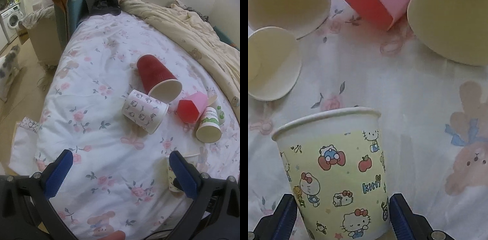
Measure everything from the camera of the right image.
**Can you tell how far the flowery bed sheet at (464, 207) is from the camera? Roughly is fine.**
approx. 104 mm

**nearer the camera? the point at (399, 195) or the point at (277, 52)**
the point at (399, 195)

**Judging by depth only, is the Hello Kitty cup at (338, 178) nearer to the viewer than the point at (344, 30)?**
yes

